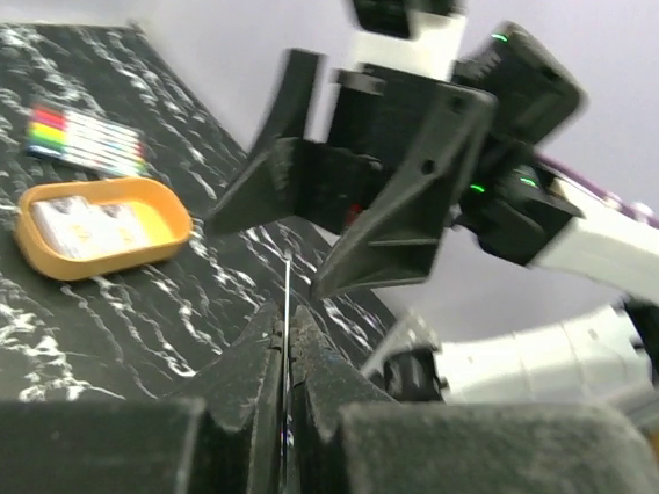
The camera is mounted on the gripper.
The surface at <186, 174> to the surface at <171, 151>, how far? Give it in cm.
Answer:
The distance is about 4.7 cm.
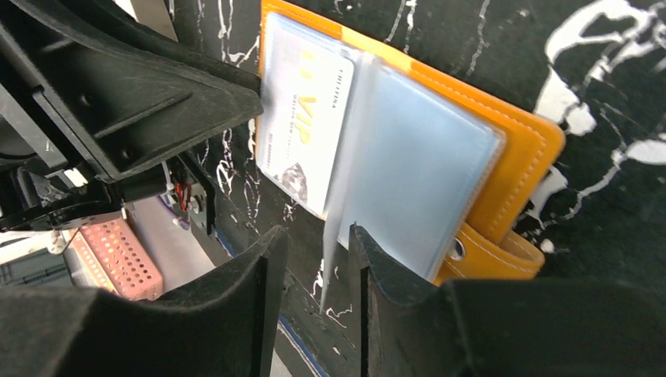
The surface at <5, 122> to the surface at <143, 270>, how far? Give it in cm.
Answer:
The distance is about 59.7 cm.
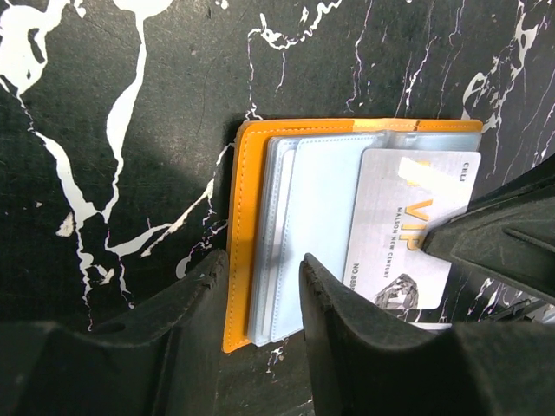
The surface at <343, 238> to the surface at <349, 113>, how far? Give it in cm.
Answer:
The distance is about 5.6 cm.
